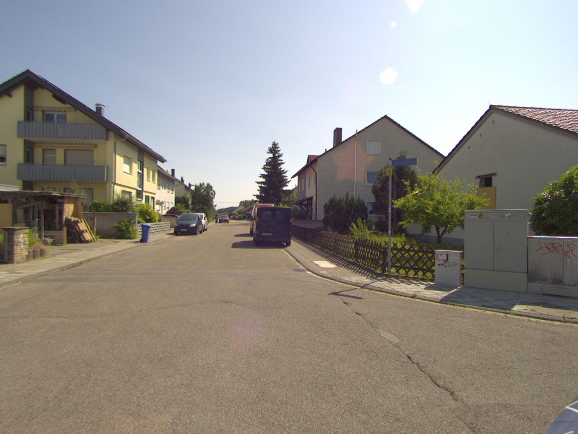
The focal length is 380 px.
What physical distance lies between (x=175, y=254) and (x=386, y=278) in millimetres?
8264

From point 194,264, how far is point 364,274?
488 cm

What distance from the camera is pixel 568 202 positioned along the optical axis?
9.89 m

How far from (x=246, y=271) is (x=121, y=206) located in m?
17.0

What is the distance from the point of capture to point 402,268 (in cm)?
1001

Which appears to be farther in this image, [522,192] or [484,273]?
[522,192]

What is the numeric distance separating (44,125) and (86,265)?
19688 millimetres

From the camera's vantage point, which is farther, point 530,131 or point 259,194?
point 259,194

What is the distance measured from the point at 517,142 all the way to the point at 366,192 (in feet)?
62.0

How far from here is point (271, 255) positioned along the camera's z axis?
1418cm

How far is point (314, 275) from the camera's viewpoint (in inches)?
387

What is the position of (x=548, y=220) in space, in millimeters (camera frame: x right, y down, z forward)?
(6962, 81, 10573)

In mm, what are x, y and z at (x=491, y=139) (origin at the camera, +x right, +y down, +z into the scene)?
(8743, -3233, 16922)

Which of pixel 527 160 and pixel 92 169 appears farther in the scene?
pixel 92 169

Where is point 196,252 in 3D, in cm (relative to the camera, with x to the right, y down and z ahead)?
(-356, 132, 1451)

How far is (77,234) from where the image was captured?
18.4 meters

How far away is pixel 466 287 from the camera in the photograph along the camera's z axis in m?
8.03

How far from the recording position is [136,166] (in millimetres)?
32230

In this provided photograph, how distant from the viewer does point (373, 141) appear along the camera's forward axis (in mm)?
34428

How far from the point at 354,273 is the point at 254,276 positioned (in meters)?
2.55

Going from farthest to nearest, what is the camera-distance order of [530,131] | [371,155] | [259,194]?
[259,194], [371,155], [530,131]

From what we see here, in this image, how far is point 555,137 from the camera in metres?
13.7

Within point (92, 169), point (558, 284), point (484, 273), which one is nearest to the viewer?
point (558, 284)
